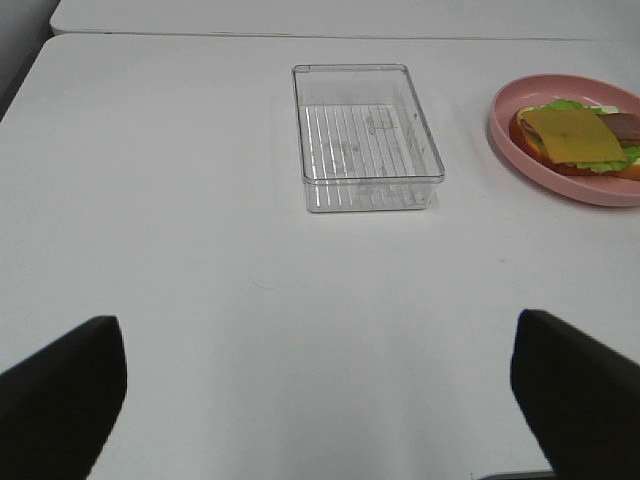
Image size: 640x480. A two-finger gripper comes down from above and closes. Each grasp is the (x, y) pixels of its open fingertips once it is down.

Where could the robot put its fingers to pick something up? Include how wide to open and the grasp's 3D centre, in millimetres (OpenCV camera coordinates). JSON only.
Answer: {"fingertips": [[392, 123], [430, 121]], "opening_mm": 43, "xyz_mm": [103, -105, 546]}

